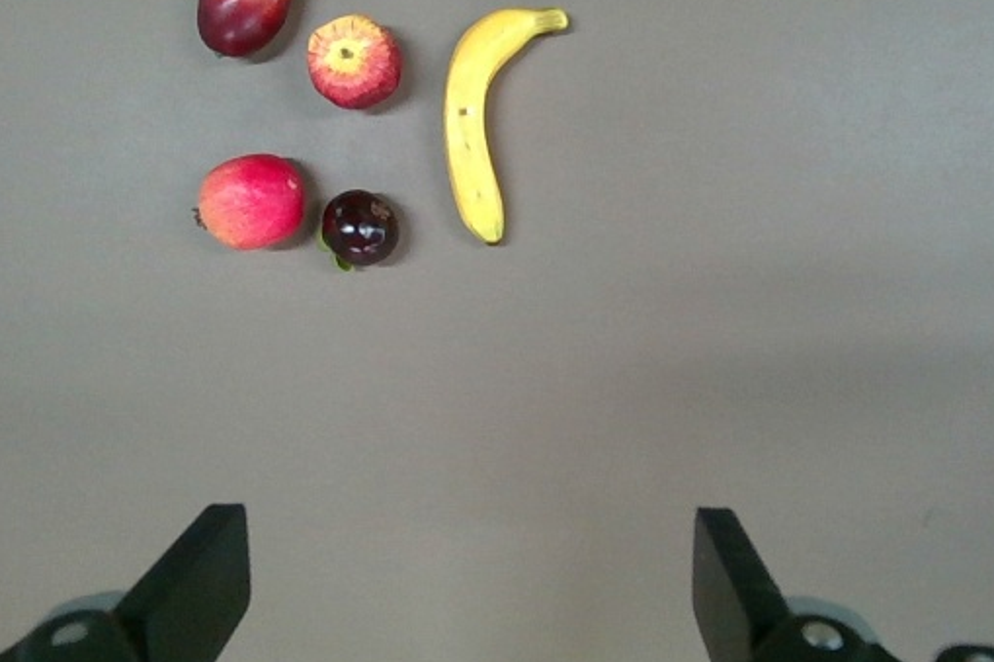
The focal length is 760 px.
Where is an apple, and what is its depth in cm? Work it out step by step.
Location: (352, 63)
Edges: (307, 61), (401, 61)
Size in the image = 401 - 307 = 94 px
Real size ~ 6.9 cm
Distance = focal length * real size / size in the image = 760 * 6.9 / 94 = 55.8 cm
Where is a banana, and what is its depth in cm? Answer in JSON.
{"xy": [477, 122], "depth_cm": 58.9}
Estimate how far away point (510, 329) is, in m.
0.636
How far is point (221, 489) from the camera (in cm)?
65.7
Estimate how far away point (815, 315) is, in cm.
62.4
